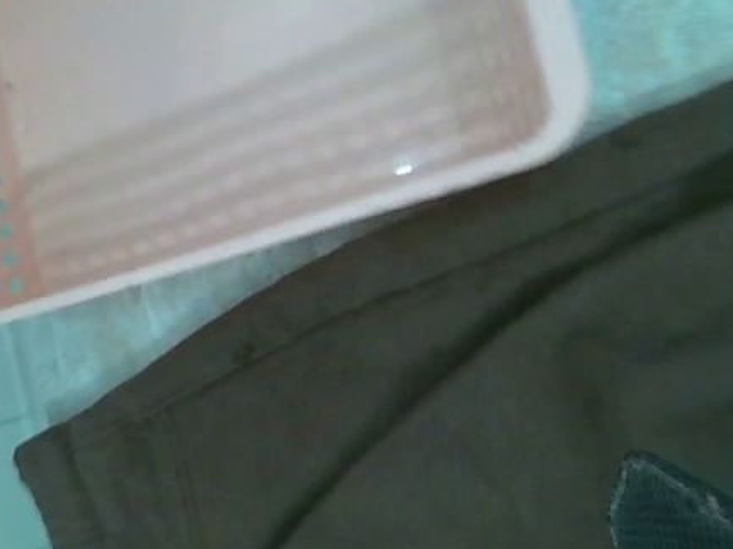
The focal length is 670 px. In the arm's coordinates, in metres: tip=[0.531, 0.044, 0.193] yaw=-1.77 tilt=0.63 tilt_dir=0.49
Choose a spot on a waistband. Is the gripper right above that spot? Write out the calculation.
Waistband: at (247, 352)
Where the gripper would land: (487, 347)
Offset right in the picture ≈ -0.110 m
Offset up in the picture ≈ -0.008 m
Picture right, in the arm's axes = (cos(yaw), sin(yaw)) = (cos(-1.77), sin(-1.77)) = (-0.198, -0.980)
Picture up, in the arm's axes = (-sin(yaw), cos(yaw)) = (0.980, -0.198)
Move = offset right · picture right + offset up · picture up = -0.110 · (-0.198, -0.980) + (-0.008) · (0.980, -0.198) = (0.014, 0.109) m
New position = tip + move = (0.531, 0.044) + (0.014, 0.109) = (0.545, 0.153) m
Distance to move = √(0.014² + 0.109²) = 0.110 m
Lined up (within 0.02 m)? 0.110 ≥ 0.02, so no
